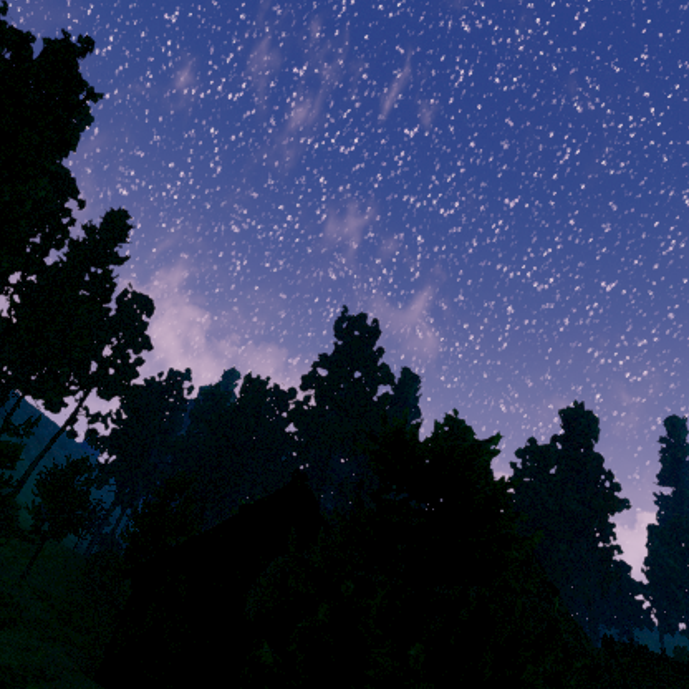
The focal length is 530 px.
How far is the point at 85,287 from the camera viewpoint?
5401cm

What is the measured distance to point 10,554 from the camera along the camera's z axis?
135 ft

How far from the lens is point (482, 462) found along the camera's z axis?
2.43 metres

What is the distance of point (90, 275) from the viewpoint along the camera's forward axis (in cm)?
5710

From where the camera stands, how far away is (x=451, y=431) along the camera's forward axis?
255 centimetres

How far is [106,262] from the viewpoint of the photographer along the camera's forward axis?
56.8m

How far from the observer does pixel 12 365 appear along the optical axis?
4693cm

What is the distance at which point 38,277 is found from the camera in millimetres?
44309
